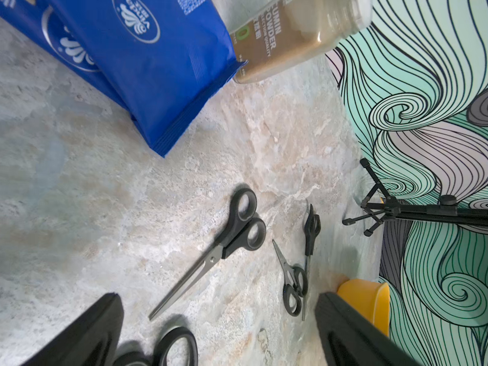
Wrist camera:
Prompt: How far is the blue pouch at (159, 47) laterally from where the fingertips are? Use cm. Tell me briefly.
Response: Just about 3.5 centimetres to the left.

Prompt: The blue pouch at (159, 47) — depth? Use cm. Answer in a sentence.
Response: It's roughly 12.1 centimetres from the lens.

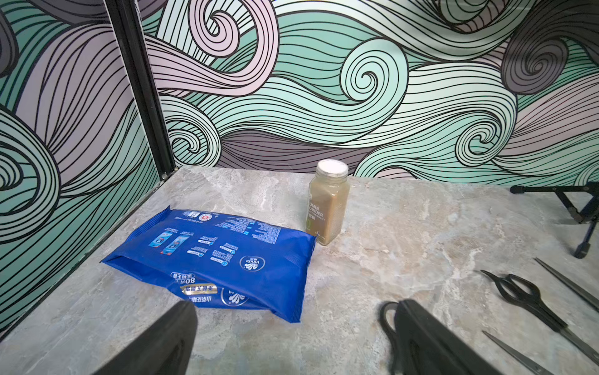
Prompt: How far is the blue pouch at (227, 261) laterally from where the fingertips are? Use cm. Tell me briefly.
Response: Just about 7.4 centimetres to the left.

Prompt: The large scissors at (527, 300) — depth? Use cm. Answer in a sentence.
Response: It's roughly 24.3 centimetres from the lens.

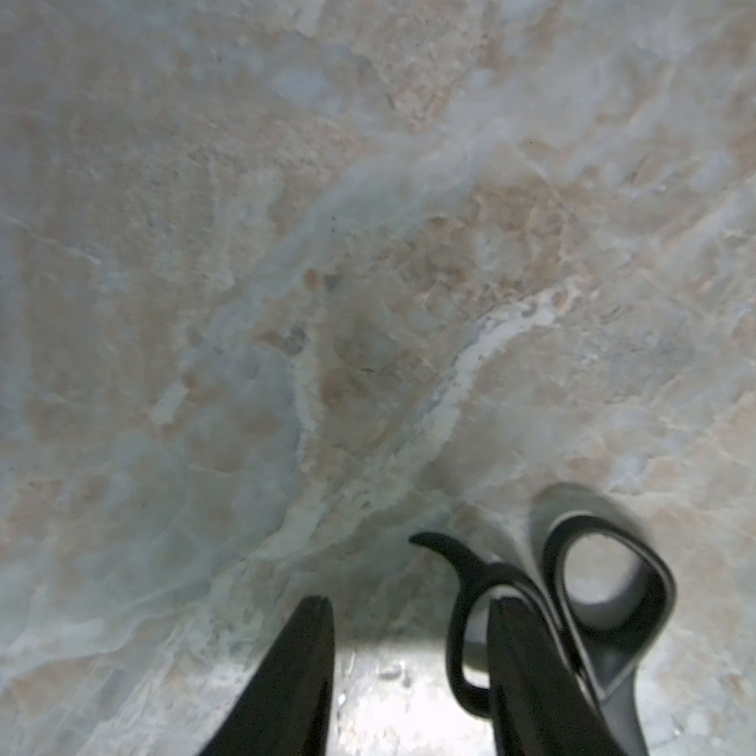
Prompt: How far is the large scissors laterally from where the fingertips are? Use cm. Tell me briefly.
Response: Just about 2.5 centimetres to the right.

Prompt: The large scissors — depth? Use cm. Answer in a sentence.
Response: It's roughly 7.2 centimetres from the lens.

